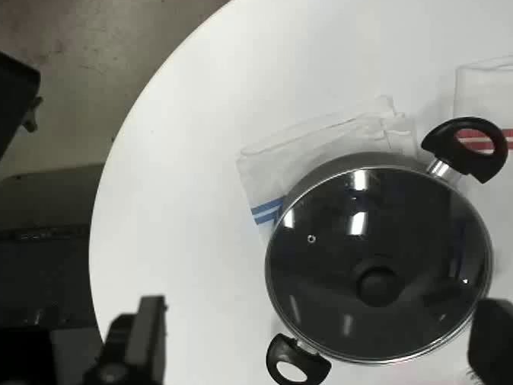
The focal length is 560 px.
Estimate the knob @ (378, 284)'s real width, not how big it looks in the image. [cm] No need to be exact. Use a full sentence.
The knob @ (378, 284) measures 4 centimetres across.
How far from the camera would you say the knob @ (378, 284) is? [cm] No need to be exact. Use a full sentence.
From the lens, the knob @ (378, 284) is about 59 centimetres away.
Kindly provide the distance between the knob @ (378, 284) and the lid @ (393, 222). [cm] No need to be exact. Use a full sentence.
Taking depth into account, the knob @ (378, 284) and the lid @ (393, 222) are 8 centimetres apart.
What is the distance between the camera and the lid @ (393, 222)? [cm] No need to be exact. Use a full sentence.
From the viewpoint of this photo, the lid @ (393, 222) is 62 centimetres away.
